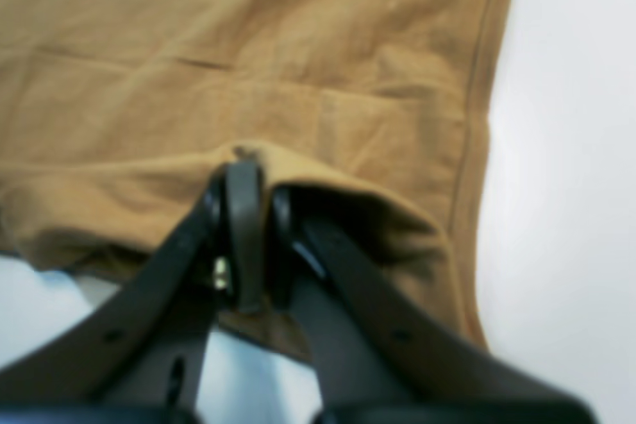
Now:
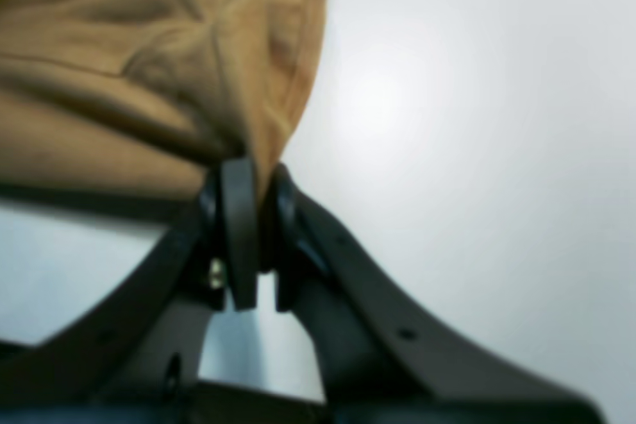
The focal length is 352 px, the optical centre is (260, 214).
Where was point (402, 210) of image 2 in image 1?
out of view
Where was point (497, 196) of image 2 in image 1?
out of view
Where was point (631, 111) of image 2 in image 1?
out of view
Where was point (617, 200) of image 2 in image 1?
out of view
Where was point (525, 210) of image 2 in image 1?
out of view
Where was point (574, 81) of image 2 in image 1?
out of view
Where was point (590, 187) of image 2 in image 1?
out of view
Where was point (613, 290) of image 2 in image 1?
out of view
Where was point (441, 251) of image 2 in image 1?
out of view
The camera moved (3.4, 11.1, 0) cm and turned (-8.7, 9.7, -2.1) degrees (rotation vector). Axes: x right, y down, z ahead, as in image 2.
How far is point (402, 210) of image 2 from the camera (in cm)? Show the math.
Match in image 1: out of view, so can't triangulate
Depth by eye: about 14.7 cm
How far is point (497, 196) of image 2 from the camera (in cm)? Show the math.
Match in image 1: out of view, so can't triangulate
Depth by eye: about 14.8 cm
